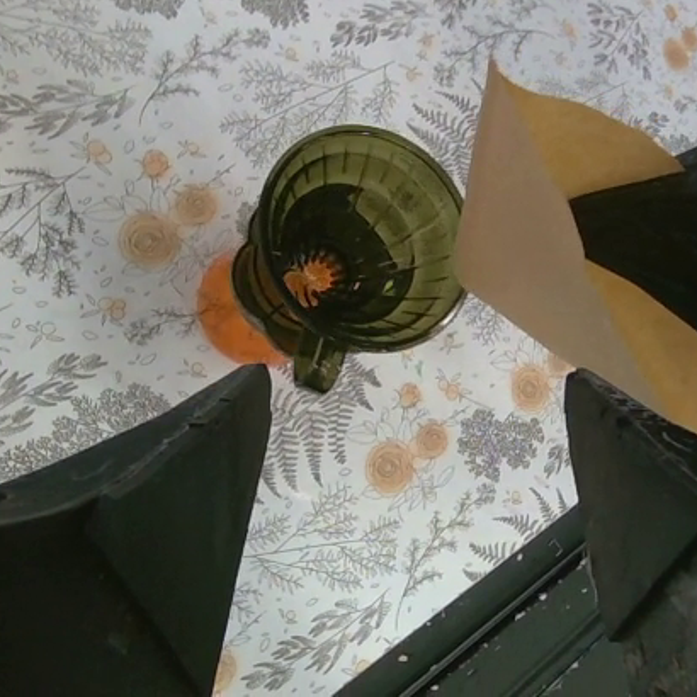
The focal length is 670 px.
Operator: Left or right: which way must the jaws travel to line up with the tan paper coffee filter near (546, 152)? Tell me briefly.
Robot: Right, I think.
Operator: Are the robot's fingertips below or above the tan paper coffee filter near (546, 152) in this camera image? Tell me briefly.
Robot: In the camera image, the robot's fingertips are below the tan paper coffee filter near (546, 152).
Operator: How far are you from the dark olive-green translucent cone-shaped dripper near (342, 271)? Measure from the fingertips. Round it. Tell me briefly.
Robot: About 0.23 metres straight-line.
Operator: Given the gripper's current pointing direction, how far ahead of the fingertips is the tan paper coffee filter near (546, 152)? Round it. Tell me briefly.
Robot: It's 0.06 metres.
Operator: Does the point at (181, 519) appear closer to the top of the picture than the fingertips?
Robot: No.
